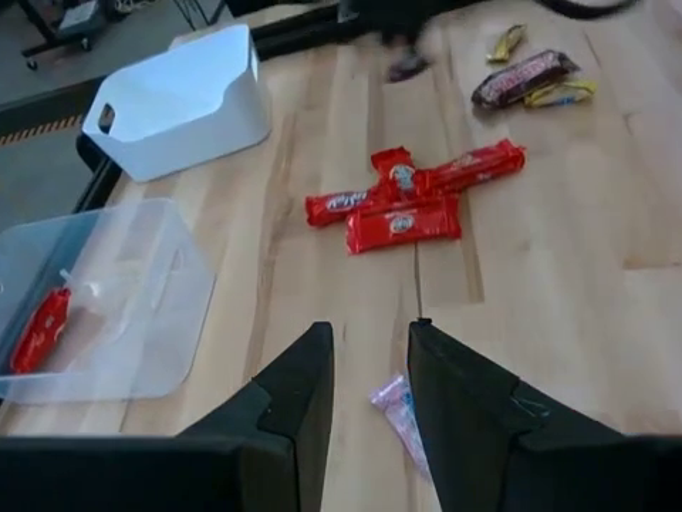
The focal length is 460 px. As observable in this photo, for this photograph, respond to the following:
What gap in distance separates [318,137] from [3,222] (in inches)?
102.29

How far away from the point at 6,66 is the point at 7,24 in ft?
4.27

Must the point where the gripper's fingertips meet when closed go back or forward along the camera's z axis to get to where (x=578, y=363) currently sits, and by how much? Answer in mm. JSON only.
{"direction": "forward", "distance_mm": 163}

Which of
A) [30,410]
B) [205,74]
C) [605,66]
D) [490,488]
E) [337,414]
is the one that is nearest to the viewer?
[490,488]

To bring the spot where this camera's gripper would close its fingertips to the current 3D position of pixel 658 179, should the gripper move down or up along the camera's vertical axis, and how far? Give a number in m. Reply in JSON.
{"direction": "up", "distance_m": 0.075}

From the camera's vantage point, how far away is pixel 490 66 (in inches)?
19.11

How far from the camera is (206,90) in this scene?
578mm

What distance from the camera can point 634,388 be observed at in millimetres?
256

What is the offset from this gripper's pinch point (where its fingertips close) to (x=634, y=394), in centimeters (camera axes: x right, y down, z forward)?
(15.4, 5.6, 14.4)

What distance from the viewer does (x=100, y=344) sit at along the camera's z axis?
39.3cm

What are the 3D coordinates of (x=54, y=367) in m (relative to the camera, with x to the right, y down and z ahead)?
(-0.249, 0.097, 0.390)

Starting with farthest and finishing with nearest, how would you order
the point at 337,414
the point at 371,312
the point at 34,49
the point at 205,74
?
1. the point at 34,49
2. the point at 205,74
3. the point at 371,312
4. the point at 337,414

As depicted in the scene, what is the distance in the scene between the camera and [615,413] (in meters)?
0.25

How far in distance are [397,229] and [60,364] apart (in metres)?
0.31

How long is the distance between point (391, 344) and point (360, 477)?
0.284ft

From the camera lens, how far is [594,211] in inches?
13.23

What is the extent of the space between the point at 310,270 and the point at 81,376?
0.613 feet

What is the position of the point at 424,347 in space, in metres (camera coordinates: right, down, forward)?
(0.016, 0.018, 0.091)

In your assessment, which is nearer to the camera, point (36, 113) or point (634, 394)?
point (634, 394)

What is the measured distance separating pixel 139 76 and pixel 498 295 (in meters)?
0.50

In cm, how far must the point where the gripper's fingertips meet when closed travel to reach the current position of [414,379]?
1.5

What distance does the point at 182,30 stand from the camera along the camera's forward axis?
3317 mm

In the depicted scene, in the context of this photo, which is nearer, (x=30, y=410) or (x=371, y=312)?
(x=371, y=312)

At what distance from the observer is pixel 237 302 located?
37.9 centimetres

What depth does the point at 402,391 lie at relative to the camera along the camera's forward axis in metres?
0.29

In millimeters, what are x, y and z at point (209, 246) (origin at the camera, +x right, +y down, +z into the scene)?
(-125, -9, 435)

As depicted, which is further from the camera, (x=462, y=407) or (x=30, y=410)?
(x=30, y=410)
